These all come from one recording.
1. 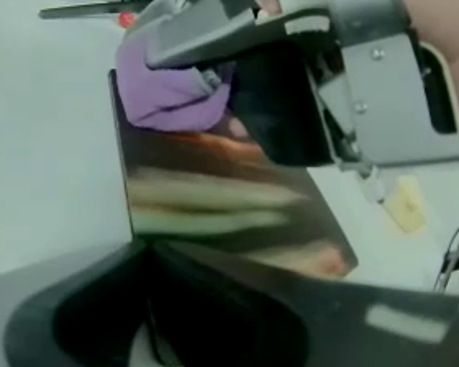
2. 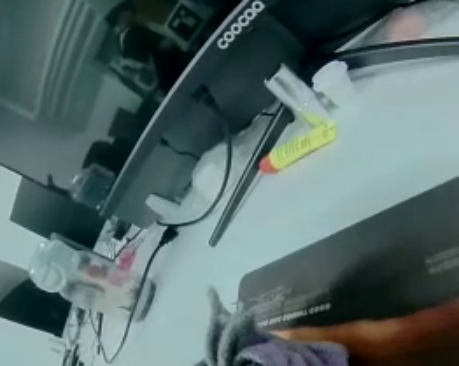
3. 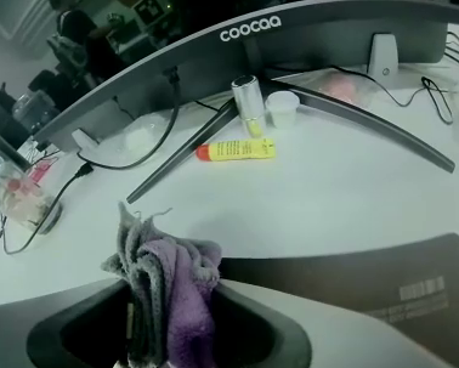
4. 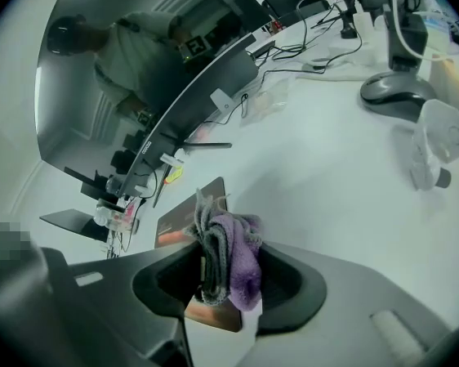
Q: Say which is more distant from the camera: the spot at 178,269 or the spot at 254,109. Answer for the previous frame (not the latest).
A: The spot at 254,109
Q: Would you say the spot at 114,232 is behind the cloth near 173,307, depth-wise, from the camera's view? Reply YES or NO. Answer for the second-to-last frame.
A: YES
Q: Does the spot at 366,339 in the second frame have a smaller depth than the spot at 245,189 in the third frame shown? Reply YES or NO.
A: YES
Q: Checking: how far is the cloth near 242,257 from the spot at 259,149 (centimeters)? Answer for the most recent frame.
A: 13.6 centimeters
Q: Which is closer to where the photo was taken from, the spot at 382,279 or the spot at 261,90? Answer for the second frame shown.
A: The spot at 382,279
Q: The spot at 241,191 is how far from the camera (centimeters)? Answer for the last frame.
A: 15.8 centimeters
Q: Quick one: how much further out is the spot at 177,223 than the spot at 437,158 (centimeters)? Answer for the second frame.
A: 34.3 centimeters
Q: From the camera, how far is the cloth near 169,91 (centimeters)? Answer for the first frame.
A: 13.7 centimeters
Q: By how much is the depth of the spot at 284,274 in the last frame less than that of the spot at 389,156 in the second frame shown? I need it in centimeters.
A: 8.7 centimeters
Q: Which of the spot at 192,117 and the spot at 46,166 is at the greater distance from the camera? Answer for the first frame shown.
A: The spot at 192,117
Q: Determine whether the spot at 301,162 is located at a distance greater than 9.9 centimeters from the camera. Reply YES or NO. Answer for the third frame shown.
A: YES
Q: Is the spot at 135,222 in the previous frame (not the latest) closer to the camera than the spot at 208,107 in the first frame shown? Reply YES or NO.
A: YES
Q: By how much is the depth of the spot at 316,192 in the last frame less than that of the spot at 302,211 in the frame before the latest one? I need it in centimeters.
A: 4.6 centimeters
